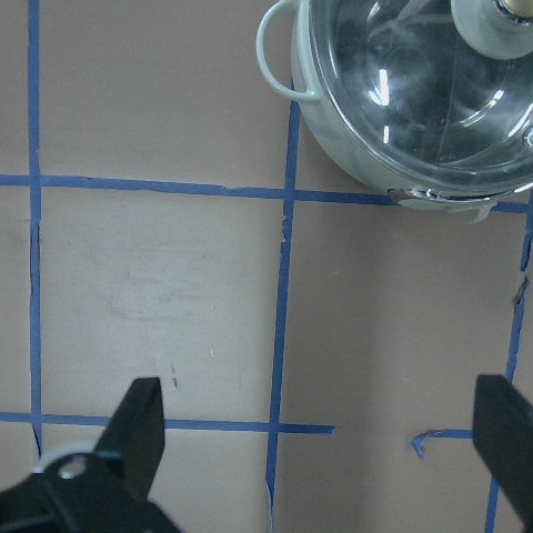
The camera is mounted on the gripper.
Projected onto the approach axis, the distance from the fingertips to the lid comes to 314 millimeters.
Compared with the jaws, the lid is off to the right.
